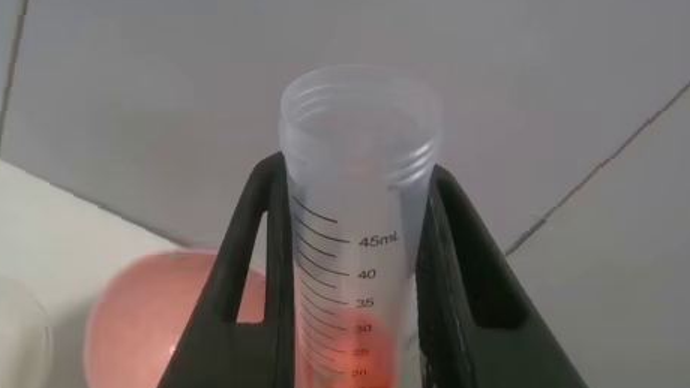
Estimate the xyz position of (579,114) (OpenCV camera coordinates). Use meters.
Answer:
(0.155, -0.053, 0.333)

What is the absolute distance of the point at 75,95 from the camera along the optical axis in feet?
1.123

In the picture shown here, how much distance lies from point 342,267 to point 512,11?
246 millimetres

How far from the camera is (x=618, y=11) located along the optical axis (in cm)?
29.6

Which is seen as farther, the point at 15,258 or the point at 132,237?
the point at 132,237

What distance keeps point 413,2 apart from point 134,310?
25.4 cm

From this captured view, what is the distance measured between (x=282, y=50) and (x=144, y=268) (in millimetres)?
165

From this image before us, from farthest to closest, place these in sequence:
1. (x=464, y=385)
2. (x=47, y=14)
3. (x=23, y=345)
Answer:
(x=47, y=14) > (x=23, y=345) > (x=464, y=385)

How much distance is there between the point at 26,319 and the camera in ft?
0.975

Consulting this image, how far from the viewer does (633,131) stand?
0.336 m

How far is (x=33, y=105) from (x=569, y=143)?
0.388m

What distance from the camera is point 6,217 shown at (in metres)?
0.339

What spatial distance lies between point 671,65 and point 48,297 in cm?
42.8

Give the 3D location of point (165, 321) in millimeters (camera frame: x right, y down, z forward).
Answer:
(-119, 85, 315)

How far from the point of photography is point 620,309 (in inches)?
16.66

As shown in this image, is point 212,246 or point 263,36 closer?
point 263,36

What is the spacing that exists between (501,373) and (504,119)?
28.9 cm

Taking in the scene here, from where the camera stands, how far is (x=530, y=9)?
0.981ft

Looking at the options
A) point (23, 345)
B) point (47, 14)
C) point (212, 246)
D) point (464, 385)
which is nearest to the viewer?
point (464, 385)

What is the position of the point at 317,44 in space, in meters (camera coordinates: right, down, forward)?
(-0.019, -0.098, 0.317)

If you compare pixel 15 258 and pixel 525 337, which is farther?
pixel 15 258

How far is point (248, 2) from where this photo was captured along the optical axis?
304 millimetres

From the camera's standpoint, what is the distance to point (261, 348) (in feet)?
0.246
